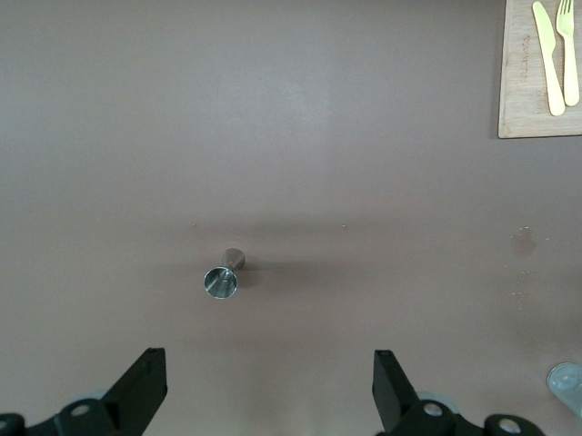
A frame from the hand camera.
**Is it the case that the surface at column 175, row 374 lies farther from the camera than the surface at column 105, row 132? True or false?**
True.

**how far apart the surface at column 105, row 132 and the surface at column 420, row 388
Answer in millimeters.**
727 mm.

**What is the distance between the camera and the surface at column 451, row 134 (millimeters)?**
577 mm.

**Could you tell me how far apart the surface at column 451, row 134 and the surface at column 516, row 80 really are (millimeters)?**
123 mm.

**Which is closer to where the photo was taken from, the surface at column 420, row 388 or the surface at column 516, row 80?**
The surface at column 516, row 80.

**Compute the depth of the surface at column 81, row 55 in camera coordinates. Answer in millimeters.**
541 mm.

**Find the depth of the surface at column 393, row 105. Answer in millimeters.**
566 mm.

